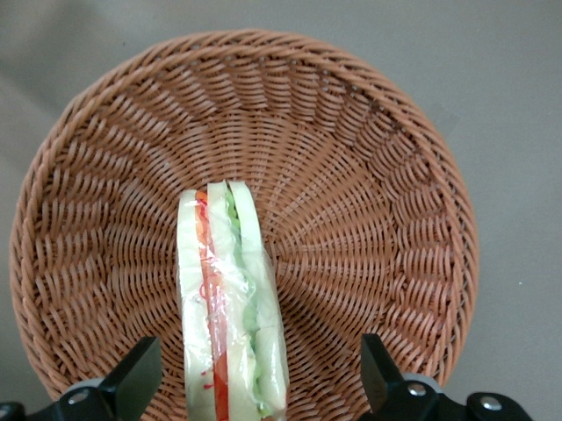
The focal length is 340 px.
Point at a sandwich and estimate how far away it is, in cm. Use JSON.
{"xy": [230, 307], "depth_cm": 17.3}
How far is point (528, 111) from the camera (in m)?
0.270
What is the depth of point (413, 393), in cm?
10.0
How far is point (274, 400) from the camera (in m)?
0.151
